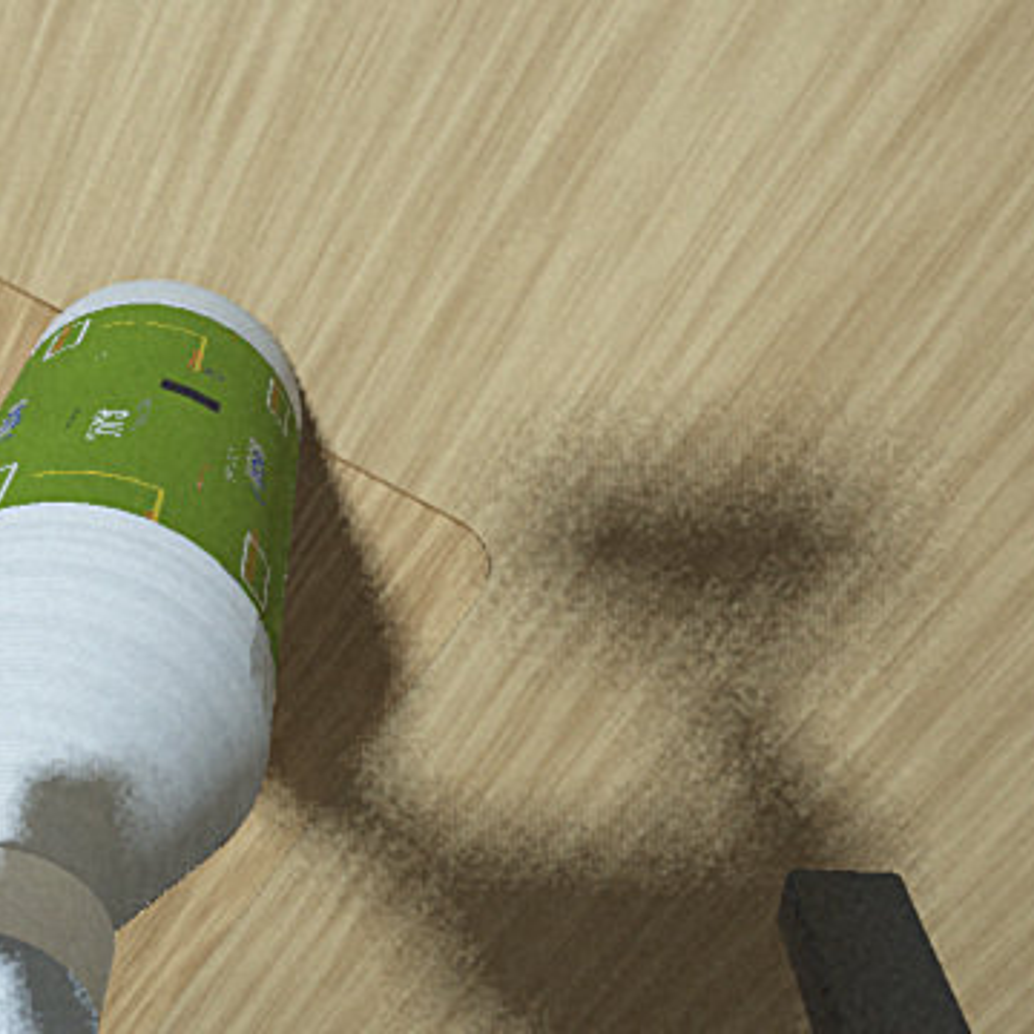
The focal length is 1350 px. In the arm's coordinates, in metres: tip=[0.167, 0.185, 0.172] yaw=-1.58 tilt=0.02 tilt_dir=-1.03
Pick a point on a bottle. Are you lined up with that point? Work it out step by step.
Bottle: pixel (84, 650)
Going straight down, the gripper lands at: (362, 256)
Error right in the picture ~ -0.038 m
Error up in the picture ~ -0.012 m
Picture right, in the arm's axes = (cos(yaw), sin(yaw)) = (cos(-1.58), sin(-1.58)) = (-0.009, -1.000)
Picture up, in the arm's axes = (-sin(yaw), cos(yaw)) = (1.000, -0.009)
Move = error right * picture right + error up * picture up = -0.038 * (-0.009, -1.000) + (-0.012) * (1.000, -0.009) = (-0.012, 0.038) m
Goal = tip + move = (0.167, 0.185) + (-0.012, 0.038) = (0.155, 0.223) m
Length of the move = sqrt((-0.012)**2 + 0.038**2) = 0.040 m
Lined up (within 0.02 m)? 0.040 >= 0.02, so no
